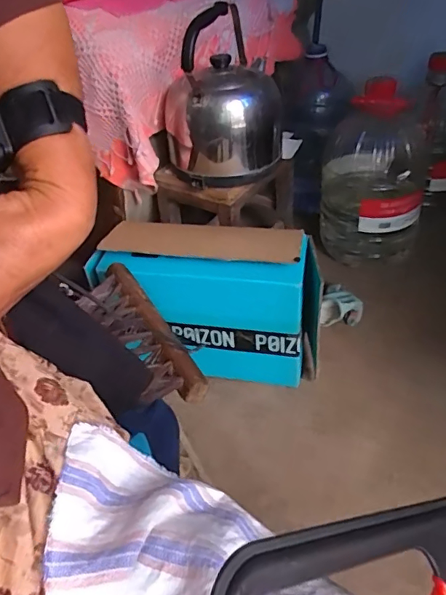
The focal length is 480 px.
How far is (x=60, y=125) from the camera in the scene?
0.917 feet

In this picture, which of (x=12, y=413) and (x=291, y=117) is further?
(x=291, y=117)

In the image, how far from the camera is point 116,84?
78.7cm

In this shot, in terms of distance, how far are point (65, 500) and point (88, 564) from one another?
3.3cm

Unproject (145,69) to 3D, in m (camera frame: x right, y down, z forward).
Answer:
(-0.145, -0.427, 0.838)

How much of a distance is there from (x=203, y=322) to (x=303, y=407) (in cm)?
24.3

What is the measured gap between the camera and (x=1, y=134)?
0.282 meters

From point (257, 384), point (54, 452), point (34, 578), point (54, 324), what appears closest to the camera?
point (34, 578)

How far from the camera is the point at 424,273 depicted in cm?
115.9

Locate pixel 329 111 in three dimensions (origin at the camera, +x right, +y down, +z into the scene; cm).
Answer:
(28.3, -49.6, 123.0)

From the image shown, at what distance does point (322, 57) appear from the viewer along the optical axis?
1.192 meters

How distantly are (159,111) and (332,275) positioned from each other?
0.570 metres

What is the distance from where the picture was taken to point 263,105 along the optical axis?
845 millimetres

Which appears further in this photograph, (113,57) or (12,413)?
(113,57)

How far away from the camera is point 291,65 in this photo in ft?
4.075

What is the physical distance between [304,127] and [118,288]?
828 millimetres

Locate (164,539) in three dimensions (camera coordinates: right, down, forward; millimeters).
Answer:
(-31, 123, 272)

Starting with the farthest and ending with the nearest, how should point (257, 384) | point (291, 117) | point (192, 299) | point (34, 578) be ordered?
point (291, 117) → point (257, 384) → point (192, 299) → point (34, 578)

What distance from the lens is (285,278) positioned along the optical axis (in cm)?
77.2

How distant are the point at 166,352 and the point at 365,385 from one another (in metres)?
0.486

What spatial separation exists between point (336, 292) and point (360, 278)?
112mm

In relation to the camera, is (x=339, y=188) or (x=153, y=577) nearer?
(x=153, y=577)

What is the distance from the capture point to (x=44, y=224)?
0.273 metres
